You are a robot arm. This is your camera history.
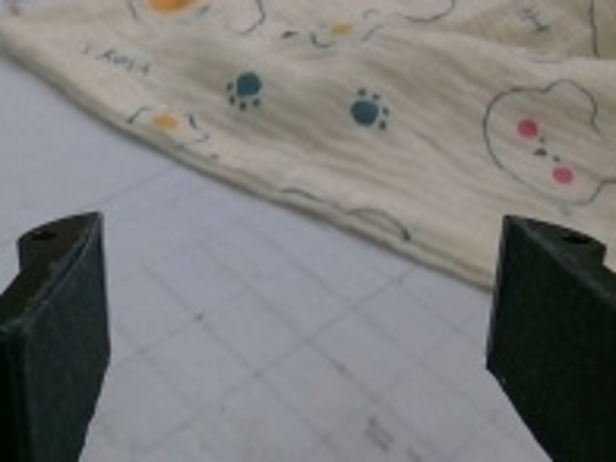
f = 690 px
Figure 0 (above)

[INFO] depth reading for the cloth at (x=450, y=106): 27.7 centimeters.
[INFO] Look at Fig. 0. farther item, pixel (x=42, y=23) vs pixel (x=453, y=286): Pixel (x=42, y=23).
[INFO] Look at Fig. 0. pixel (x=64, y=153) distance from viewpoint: 23.2 centimeters.
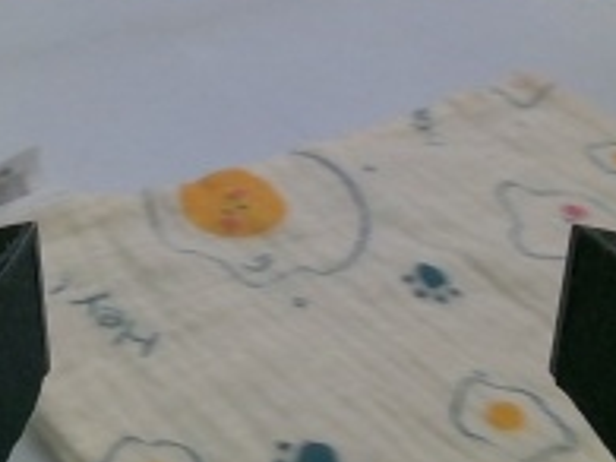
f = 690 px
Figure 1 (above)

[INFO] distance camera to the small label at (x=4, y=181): 22.3 centimeters.
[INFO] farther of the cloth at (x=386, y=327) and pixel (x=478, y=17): Pixel (x=478, y=17).
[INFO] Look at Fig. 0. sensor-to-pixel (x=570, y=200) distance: 26.4 centimeters.
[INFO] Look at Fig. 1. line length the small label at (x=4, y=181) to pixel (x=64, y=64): 8.3 centimeters.
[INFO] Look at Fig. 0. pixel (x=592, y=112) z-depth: 27.5 centimeters.
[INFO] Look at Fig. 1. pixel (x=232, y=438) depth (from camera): 17.1 centimeters.
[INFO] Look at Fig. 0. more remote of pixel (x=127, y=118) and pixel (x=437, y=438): Pixel (x=127, y=118).
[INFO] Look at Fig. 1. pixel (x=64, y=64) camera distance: 28.5 centimeters.
